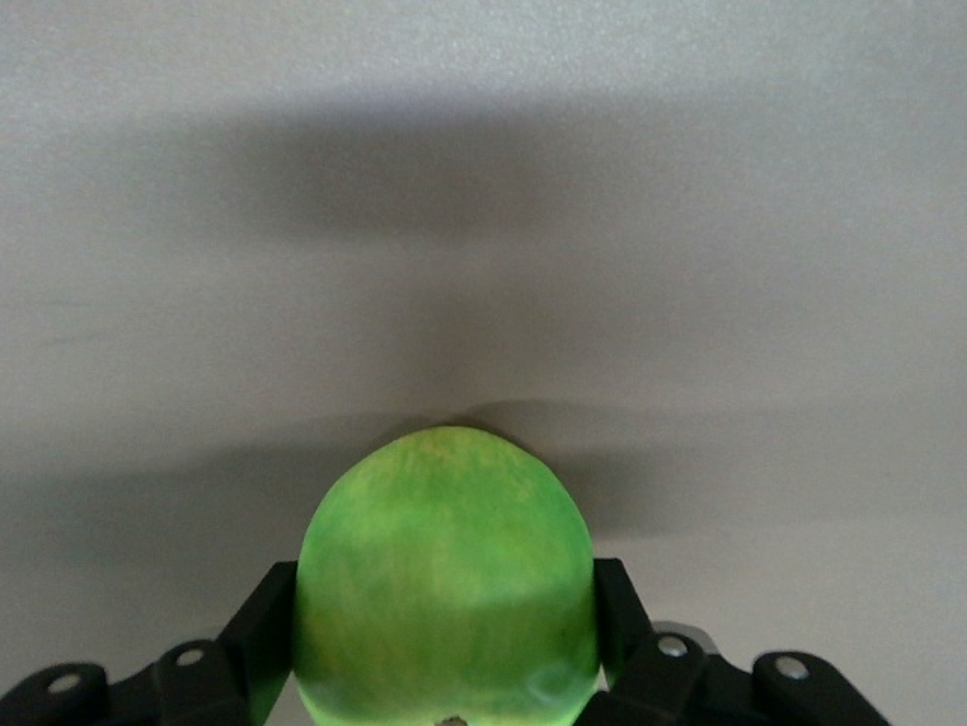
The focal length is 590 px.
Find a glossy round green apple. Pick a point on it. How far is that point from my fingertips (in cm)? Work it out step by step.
Where the fingertips would meet: at (448, 578), depth ≈ 16.4 cm
Glossy round green apple: at (444, 581), depth ≈ 12.1 cm
Forward = object depth − fingertip depth = 12.1 − 16.4 = -4.3 cm
Right of the fingertips ≈ 0.2 cm
Down from the fingertips ≈ -1.5 cm
Straight-line distance = √(forward² + right² + down²) = √((-4.3)² + 0.2² + (-1.5)²) = 4.6 cm
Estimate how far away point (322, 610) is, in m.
0.13
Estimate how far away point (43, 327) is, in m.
0.16
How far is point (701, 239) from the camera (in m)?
0.15
